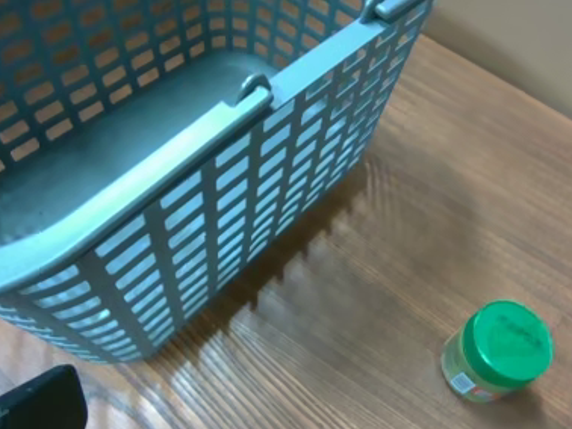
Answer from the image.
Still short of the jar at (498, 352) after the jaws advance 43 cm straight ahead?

No.

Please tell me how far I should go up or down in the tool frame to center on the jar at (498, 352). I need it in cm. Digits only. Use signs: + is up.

-18.8

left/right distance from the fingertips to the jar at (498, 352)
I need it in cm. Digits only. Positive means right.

12.9

